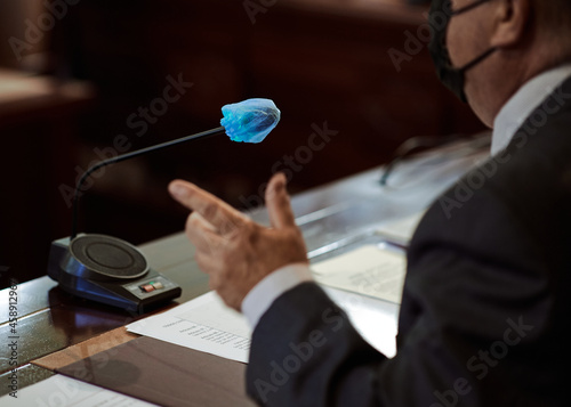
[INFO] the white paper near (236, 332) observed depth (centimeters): 172
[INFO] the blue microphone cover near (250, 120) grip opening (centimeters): 5
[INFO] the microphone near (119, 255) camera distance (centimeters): 182
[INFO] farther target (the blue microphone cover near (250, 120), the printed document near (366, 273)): printed document
